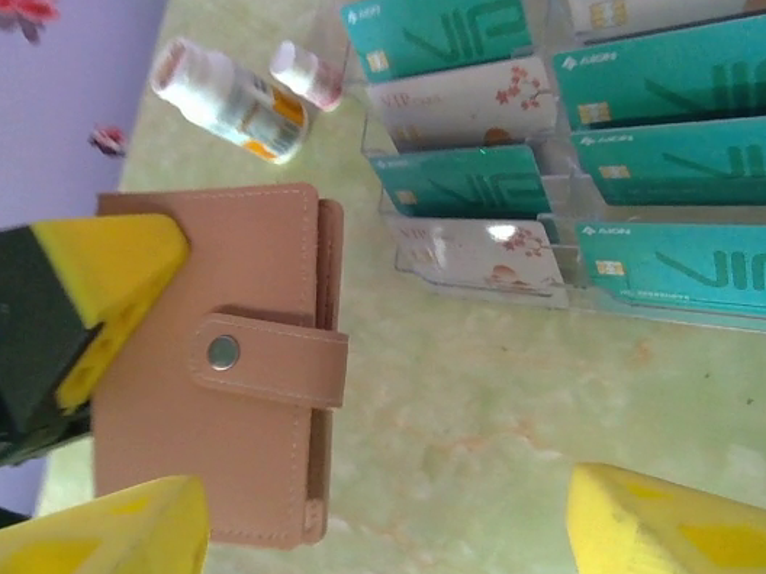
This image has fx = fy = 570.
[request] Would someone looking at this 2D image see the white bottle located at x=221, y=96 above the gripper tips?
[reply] Yes.
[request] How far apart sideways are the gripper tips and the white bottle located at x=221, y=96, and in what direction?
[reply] For the fingers to line up with the white bottle located at x=221, y=96, the hand should shift 10.4 cm left.
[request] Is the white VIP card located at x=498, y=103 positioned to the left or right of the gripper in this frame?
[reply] To grasp the white VIP card located at x=498, y=103, the jaws have to slide right.
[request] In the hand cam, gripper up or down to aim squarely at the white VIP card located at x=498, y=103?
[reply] In my own camera frame, to point at the white VIP card located at x=498, y=103 I have to go up.
